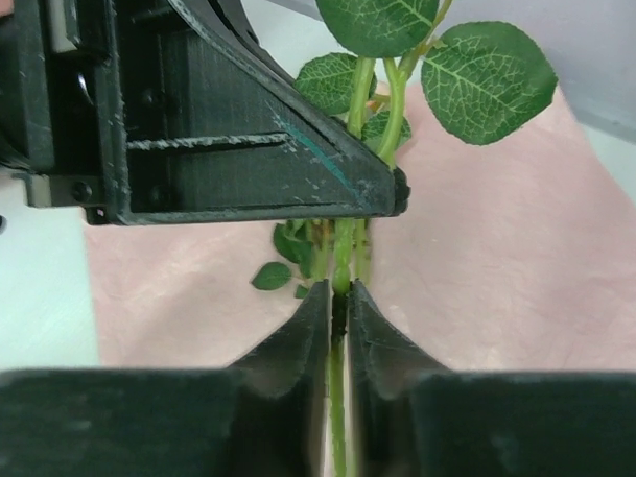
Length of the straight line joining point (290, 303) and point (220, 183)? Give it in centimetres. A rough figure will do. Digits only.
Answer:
29
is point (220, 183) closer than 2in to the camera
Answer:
no
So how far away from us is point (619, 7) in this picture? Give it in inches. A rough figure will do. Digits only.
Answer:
16
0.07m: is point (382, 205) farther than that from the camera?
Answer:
yes
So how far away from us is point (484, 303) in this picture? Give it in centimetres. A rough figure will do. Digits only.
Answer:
40
